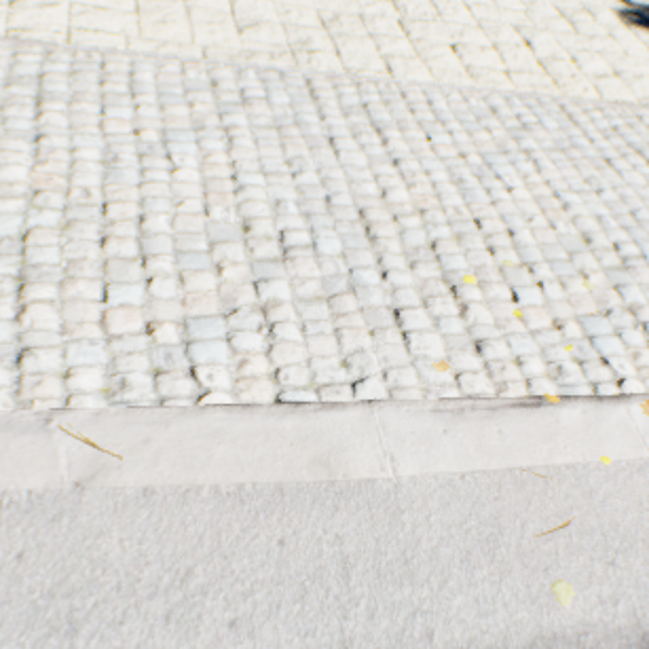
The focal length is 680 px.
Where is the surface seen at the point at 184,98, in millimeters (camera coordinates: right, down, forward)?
(-892, -1404, 4792)

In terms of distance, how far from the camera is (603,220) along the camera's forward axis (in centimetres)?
453

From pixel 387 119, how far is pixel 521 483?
3.09m

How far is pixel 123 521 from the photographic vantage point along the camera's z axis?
7.98 feet

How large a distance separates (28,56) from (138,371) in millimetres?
2875

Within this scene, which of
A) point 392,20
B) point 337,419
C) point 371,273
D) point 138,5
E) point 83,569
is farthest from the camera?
point 392,20

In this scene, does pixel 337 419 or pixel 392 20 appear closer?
pixel 337 419

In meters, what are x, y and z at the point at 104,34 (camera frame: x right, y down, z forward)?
(-1.53, -1.95, 5.28)

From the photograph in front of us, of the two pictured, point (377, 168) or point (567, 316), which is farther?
point (377, 168)

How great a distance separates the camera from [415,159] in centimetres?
471

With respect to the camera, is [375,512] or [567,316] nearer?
[375,512]

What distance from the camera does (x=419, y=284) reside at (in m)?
3.70

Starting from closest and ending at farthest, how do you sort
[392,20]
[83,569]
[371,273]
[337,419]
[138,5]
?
[83,569]
[337,419]
[371,273]
[138,5]
[392,20]

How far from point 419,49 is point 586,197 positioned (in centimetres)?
224

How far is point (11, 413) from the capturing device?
2710 mm

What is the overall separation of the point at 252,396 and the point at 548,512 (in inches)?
54.4

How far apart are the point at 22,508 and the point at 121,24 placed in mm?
4132

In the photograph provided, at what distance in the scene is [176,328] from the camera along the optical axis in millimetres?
3182

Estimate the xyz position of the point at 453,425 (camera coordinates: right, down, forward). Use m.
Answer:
(0.59, 0.48, 3.03)

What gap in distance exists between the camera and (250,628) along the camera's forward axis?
220 cm

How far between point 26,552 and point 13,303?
1252mm

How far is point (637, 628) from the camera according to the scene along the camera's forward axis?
7.96 feet

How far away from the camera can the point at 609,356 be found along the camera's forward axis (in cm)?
358
